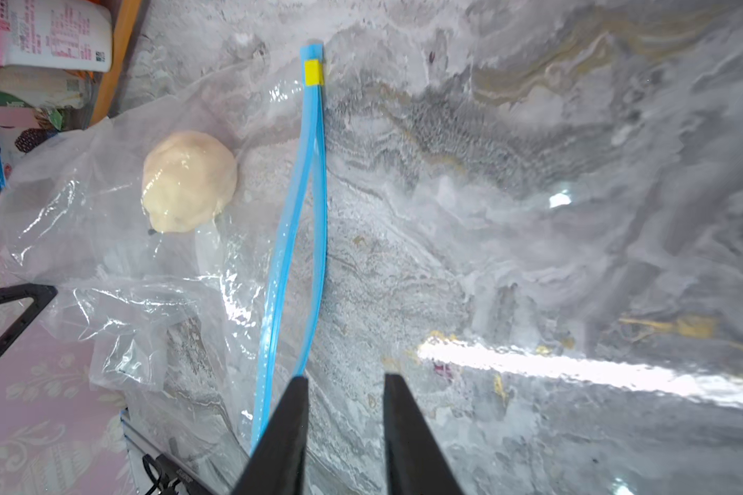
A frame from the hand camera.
Which direction and how far sideways to align the fingertips with the pale yellow pear? Tell me briefly. Probably 119 millimeters to the left.
So how far away from us is the pale yellow pear in this picture? Tell me briefly. Roughly 271 millimeters from the viewpoint.
